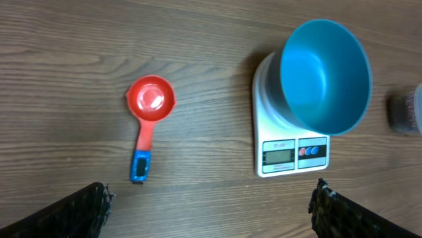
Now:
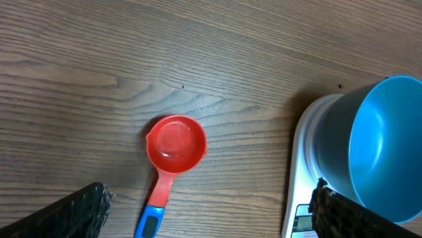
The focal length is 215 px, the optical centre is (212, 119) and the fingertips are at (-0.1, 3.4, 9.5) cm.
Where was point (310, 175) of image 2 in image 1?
[270, 118]
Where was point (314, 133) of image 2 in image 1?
[264, 81]
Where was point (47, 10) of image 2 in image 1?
[38, 11]
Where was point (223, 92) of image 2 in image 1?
[187, 59]
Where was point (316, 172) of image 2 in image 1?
[272, 112]
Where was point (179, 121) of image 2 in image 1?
[151, 80]
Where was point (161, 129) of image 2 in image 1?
[138, 88]
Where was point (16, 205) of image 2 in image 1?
[36, 159]
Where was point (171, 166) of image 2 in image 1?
[150, 116]
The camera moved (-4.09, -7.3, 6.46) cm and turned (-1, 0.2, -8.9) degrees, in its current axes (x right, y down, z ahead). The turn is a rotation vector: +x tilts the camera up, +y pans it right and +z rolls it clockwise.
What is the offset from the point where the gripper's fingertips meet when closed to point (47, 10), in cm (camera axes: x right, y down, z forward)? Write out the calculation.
Same point in image 1: (38, 11)
Lens distortion: small
With the camera's turn undone = (38, 11) rotated by (1, -0.2, 8.9) degrees = (54, -20)
Disparity in y = -20 - 10 = -30 px
Pixels from centre = -20 - 119 = -139 px
Depth = (focal length * move down - pixels from centre * move ahead) / disparity = (215 * (-7.3) - (-139) * 6.46) / (-30) = (-1569.5 - (-897.94)) / (-30) = -671.56 / (-30) = 22.4 cm
Right of the camera: about -17.3 cm
Down from the camera: about -11.5 cm
Offset = (right, down, depth) - fingertips = (-17.3, -11.5, 22.4) - (-0.1, 3.4, 9.5) = (-17.2, -14.9, 12.9) cm
Between the fingers? no
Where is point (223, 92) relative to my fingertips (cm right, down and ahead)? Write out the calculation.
Same point in image 1: (187, 59)
Lens distortion: small
With the camera's turn undone = (187, 59) rotated by (1, -0.2, 8.9) degrees = (196, 52)
Disparity in y = 52 - 92 = -40 px
Pixels from centre = 52 - 119 = -67 px
Depth = (focal length * move down - pixels from centre * move ahead) / disparity = (215 * (-7.3) - (-67) * 6.46) / (-40) = (-1569.5 - (-432.82)) / (-40) = -1136.68 / (-40) = 28.4 cm
Right of the camera: about 1.6 cm
Down from the camera: about -3.5 cm
Offset = (right, down, depth) - fingertips = (1.6, -3.5, 28.4) - (-0.1, 3.4, 9.5) = (1.7, -6.9, 18.9) cm
Between the fingers? no
